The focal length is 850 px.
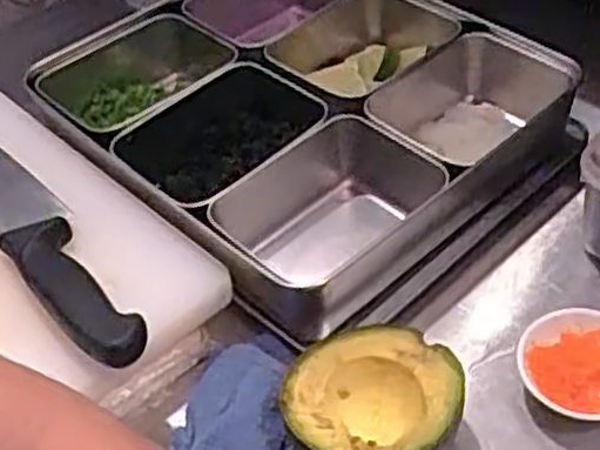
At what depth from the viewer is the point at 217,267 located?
1.733ft

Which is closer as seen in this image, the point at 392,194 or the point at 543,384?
the point at 543,384

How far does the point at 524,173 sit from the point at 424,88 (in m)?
0.097

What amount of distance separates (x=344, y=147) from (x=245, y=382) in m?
0.188

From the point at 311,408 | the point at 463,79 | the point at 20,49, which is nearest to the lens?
the point at 311,408

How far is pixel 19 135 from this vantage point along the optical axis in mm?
640

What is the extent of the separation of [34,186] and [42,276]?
100mm

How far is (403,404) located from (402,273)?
0.115 metres

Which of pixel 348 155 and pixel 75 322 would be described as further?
pixel 348 155

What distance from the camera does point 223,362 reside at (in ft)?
1.702

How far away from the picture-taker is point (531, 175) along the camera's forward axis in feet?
1.981

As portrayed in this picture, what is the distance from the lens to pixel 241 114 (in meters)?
0.655

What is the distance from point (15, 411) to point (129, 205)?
1.014ft

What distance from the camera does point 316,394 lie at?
0.454 m

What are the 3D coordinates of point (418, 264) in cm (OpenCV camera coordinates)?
(7.9, 2.7, 56.3)

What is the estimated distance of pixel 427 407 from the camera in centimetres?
43.9

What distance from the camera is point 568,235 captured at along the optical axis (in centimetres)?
57.2

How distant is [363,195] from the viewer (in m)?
0.610

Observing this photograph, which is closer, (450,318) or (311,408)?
(311,408)

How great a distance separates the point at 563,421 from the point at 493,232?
0.501 feet

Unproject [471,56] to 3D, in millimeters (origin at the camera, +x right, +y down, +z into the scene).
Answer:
(133, -130, 656)

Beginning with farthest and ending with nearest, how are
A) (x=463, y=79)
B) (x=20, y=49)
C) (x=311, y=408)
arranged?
(x=20, y=49) → (x=463, y=79) → (x=311, y=408)

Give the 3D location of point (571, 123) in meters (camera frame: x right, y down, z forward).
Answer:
(0.204, -0.076, 0.633)
